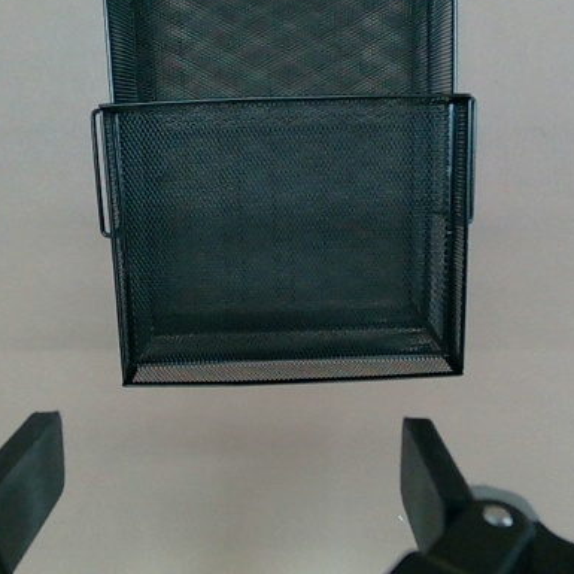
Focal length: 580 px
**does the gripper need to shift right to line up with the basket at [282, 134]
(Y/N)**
Y

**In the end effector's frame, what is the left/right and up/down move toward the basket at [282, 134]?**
The gripper should go 2.1 cm to the right and 9.3 cm up.

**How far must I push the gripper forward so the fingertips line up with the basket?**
38.0 cm or so.

